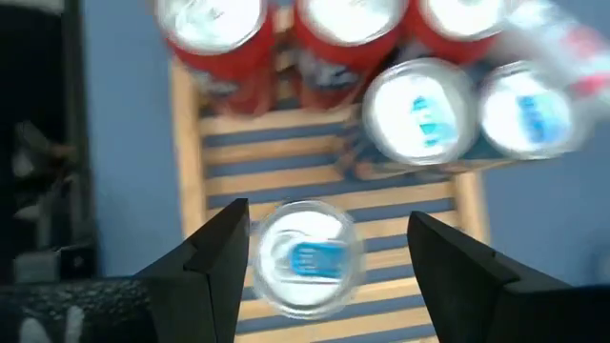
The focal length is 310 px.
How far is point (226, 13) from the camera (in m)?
0.164
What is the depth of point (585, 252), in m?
0.292
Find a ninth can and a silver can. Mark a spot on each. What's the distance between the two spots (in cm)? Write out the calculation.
Ninth can: at (346, 30), depth: about 16.5 cm
Silver can: at (535, 127), depth: about 15.3 cm
Offset in the image plane: about 10.6 cm
Depth offset = 16.5 - 15.3 = 1.2 cm
Straight-line distance = sqrt(offset in the image plane^2 + depth offset^2) = sqrt(10.6^2 + 1.2^2) = 10.7 cm
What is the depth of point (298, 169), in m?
0.282
